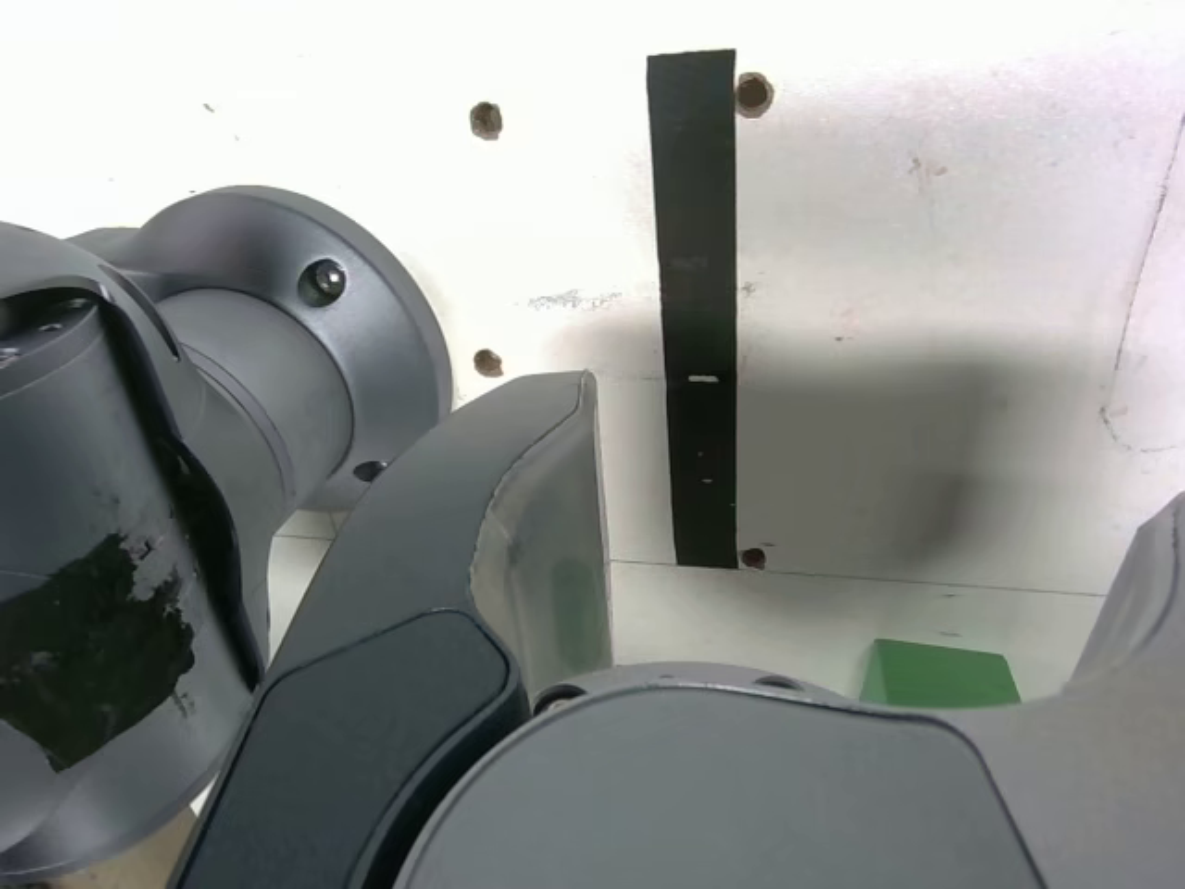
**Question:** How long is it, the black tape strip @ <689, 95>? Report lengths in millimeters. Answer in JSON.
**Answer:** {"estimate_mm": 148}

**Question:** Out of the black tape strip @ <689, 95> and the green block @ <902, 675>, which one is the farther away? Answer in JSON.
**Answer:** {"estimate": "green block"}

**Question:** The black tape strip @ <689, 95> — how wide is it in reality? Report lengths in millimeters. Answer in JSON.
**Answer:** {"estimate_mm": 19}

